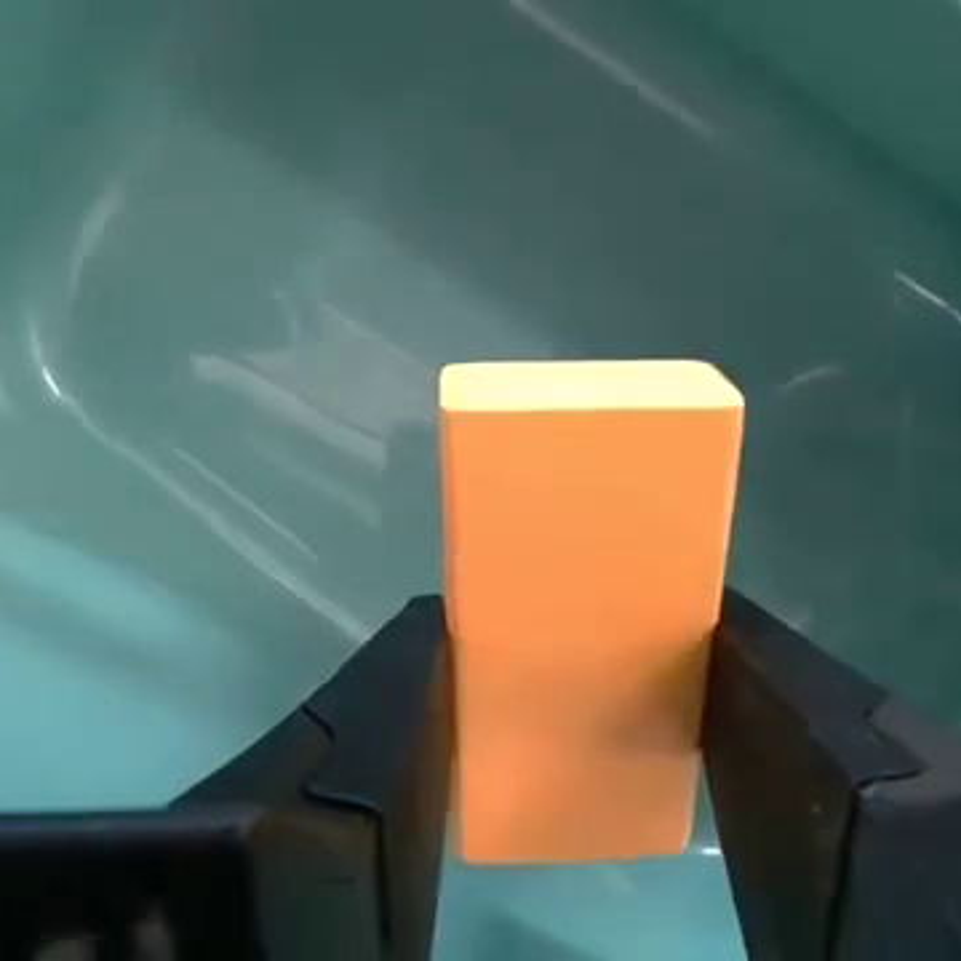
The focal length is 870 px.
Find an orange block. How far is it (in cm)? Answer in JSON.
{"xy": [588, 444], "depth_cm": 8.8}
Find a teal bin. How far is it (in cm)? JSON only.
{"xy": [68, 262], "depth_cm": 16.5}
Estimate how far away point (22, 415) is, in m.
0.163
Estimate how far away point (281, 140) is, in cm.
16.1
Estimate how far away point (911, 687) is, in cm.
15.4
